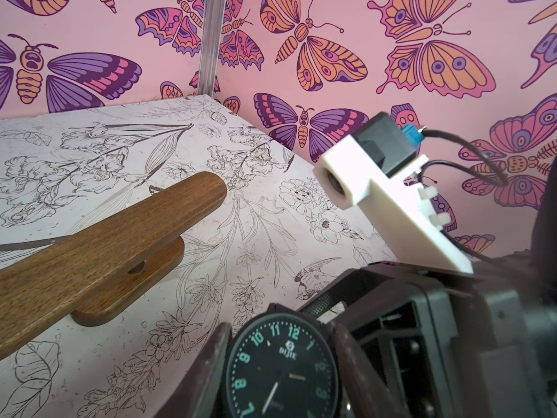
camera-to-point (35, 401) distance - 19.7 centimeters
camera-nearest of point (478, 316) and point (213, 126) - Point (478, 316)
farther object (point (466, 46) | point (335, 123)) - Point (335, 123)
point (15, 100) camera range - 41.3 centimeters
point (436, 309) to point (478, 316) dist - 1.3 centimeters
point (436, 309) z-depth - 9.1 centimeters
